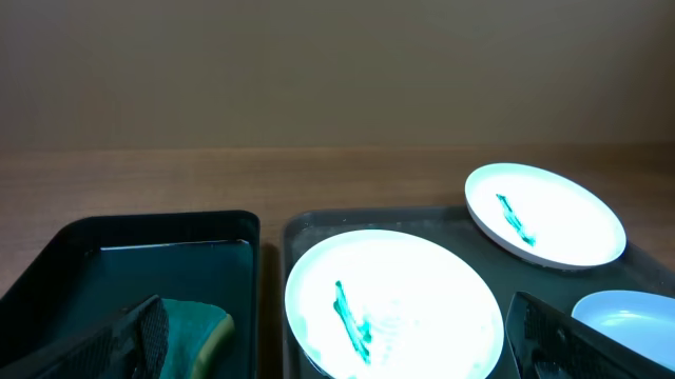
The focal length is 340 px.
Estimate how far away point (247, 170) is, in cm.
52.2
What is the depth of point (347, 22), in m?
0.495
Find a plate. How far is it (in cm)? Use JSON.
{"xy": [394, 316], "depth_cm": 30.2}
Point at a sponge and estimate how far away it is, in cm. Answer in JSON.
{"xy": [200, 322], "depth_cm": 25.0}
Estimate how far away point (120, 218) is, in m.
0.346
